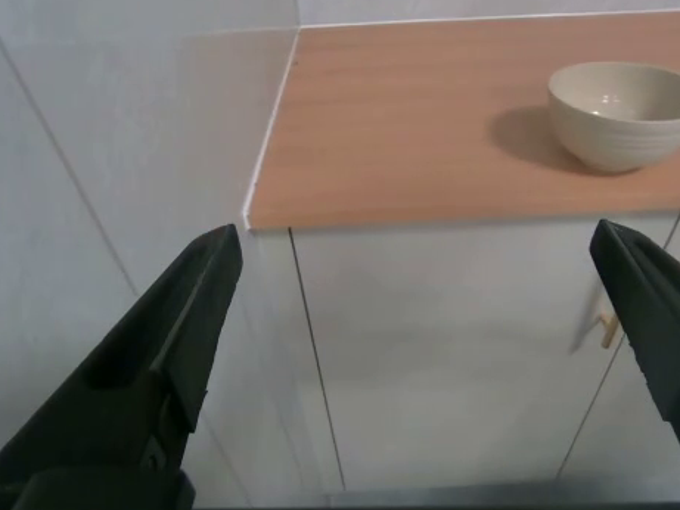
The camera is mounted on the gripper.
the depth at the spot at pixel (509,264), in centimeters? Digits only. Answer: 46.9
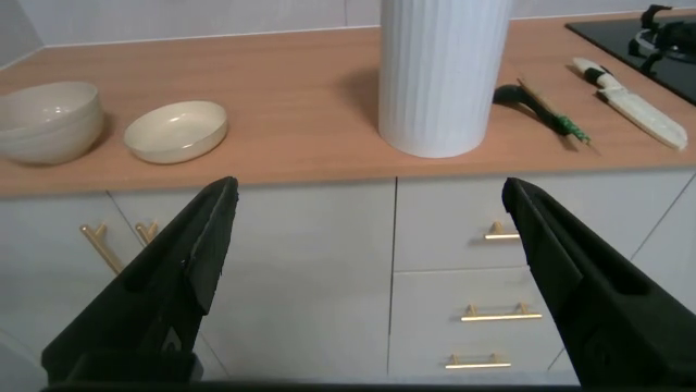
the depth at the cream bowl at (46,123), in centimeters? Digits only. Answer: 41.3
